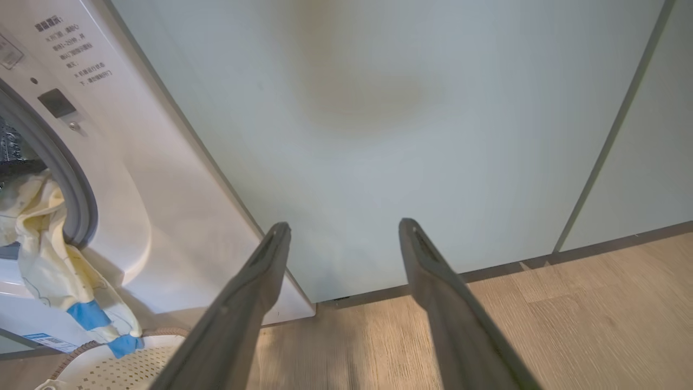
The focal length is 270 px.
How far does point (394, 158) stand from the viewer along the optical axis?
0.910 feet

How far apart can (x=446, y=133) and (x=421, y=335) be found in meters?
0.387

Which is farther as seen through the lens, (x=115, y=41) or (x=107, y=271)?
(x=107, y=271)

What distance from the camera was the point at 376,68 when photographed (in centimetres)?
21.5

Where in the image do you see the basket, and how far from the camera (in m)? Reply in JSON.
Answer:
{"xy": [102, 362], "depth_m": 0.451}

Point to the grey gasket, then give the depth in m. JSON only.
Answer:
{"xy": [76, 183], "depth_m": 0.279}

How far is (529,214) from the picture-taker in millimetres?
366

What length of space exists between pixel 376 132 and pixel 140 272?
1.254ft

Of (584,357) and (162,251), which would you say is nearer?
(162,251)

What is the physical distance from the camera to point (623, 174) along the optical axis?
0.331 metres

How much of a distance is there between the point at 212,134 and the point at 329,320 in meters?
0.432

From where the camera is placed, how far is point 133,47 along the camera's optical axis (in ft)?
0.614

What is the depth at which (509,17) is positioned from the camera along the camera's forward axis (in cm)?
19.7

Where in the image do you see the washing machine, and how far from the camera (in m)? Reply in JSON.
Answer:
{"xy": [163, 216], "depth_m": 0.298}

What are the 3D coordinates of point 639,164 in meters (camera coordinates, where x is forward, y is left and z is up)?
(0.322, -0.374, 0.042)

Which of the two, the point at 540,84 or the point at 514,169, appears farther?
the point at 514,169

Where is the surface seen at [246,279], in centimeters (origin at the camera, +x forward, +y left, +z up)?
(7.8, 3.0, -2.5)

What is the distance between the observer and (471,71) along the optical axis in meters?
0.224

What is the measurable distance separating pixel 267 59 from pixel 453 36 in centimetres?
14.8

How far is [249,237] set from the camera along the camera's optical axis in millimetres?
340
